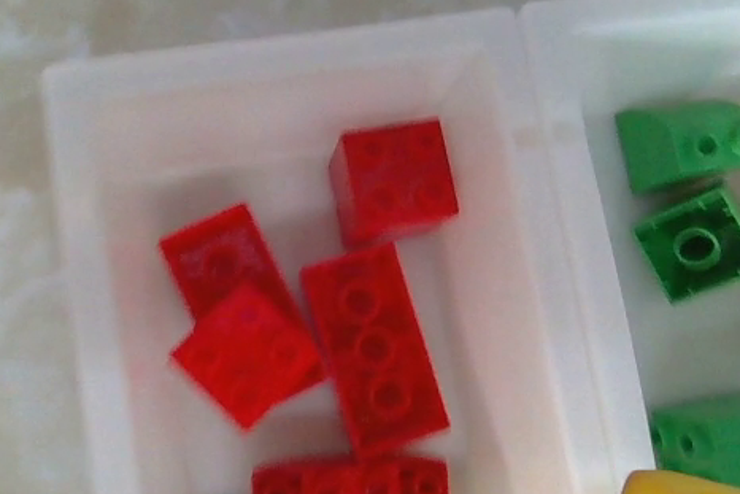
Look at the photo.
If someone pokes the left side of the red lego located at (359, 297) from the camera's perspective, does it slide farther or closer with respect to the green cube located at (704, 138)?
closer
If this photo were turned upside down, which would then appear lower in it: the red lego located at (359, 297) or the green cube located at (704, 138)?
the green cube
In a mirror-image copy of this photo, is the green cube located at (704, 138) to the left or right of the red lego located at (359, 297)?
left
If y coordinates were measured upward from the bottom edge of the photo, which of the green cube located at (704, 138) or the red lego located at (359, 297) would have the larger y?
the green cube
